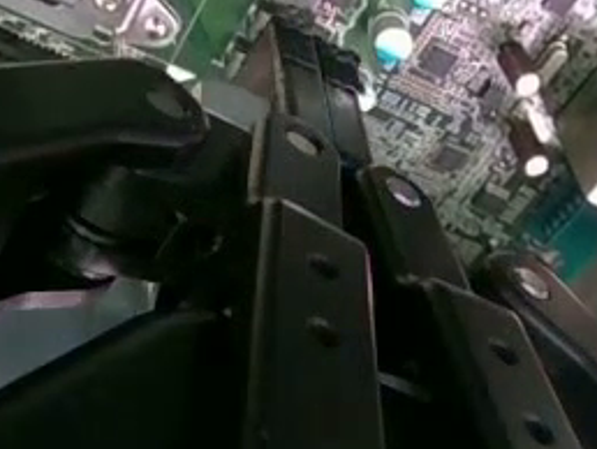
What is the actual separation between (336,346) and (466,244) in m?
0.159

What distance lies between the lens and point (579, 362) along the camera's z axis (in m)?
0.110

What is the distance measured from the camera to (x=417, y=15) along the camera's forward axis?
0.194 m

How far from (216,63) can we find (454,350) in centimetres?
12.3

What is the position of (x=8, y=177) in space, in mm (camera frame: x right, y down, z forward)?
(-29, -5, 90)

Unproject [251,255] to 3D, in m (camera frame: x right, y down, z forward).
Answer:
(-0.005, 0.003, 0.091)

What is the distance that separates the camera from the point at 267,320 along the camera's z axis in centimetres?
8.0

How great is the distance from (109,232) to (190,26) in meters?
0.098

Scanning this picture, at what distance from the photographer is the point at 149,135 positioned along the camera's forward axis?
0.103 m

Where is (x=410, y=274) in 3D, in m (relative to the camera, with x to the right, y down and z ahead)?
(0.012, 0.005, 0.106)

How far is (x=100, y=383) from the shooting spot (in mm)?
76

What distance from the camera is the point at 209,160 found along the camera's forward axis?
115mm

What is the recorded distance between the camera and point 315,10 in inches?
7.39

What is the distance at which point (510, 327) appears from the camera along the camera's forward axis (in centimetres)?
10.0

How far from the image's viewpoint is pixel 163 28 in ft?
0.637

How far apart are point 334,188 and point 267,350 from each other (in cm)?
3.9

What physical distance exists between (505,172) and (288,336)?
0.502ft
